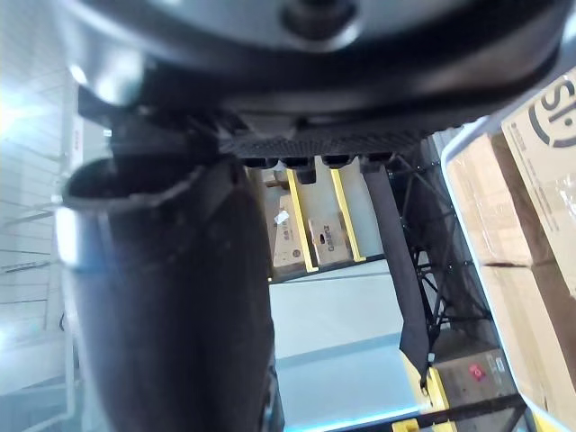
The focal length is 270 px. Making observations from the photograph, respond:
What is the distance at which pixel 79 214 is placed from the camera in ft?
0.148

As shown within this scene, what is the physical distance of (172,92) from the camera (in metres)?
0.053

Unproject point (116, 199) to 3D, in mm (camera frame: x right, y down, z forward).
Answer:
(-32, -4, 49)

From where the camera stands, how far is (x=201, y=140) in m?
0.059

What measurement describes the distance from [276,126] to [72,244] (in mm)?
45

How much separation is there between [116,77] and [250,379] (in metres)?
0.072

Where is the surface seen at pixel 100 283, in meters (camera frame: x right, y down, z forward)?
(-0.034, 0.011, 0.048)

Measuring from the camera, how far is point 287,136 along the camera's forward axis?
0.066 m

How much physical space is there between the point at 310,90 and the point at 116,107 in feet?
0.128

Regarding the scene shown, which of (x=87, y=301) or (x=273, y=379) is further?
(x=273, y=379)

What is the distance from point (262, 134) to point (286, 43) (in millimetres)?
20

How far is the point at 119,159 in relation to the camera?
53 mm

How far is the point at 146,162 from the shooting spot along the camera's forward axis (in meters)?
0.054

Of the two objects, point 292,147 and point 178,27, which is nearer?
point 178,27

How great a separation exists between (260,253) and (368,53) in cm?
5.0

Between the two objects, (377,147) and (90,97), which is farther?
(377,147)

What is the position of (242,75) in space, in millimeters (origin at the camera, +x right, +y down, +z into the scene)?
(-10, -28, 51)

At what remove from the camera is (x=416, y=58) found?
5.1 centimetres

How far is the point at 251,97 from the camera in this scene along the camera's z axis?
0.179 feet

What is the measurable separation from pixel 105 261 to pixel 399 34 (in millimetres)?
65

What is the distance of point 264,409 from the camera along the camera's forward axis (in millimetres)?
74
